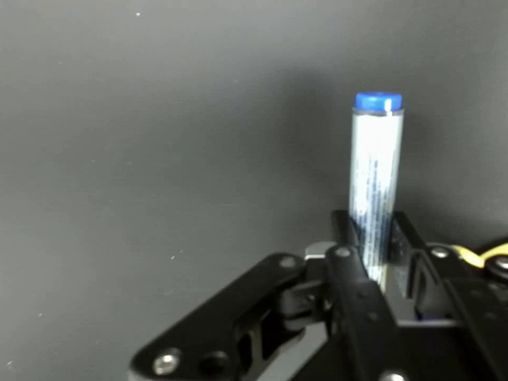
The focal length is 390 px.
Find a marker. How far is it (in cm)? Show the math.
Pixel: (376, 164)
Edges: (349, 186), (395, 190)
Span in pixels = √((395 − 349)² + (190 − 186)²) = 46 px
Real span ≈ 1.8 cm
Depth = focal length × real span ÷ span in pixels = 390 × 1.8 ÷ 46 = 15.3 cm
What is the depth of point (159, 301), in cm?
24.5
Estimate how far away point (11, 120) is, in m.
0.205
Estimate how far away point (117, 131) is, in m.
0.202
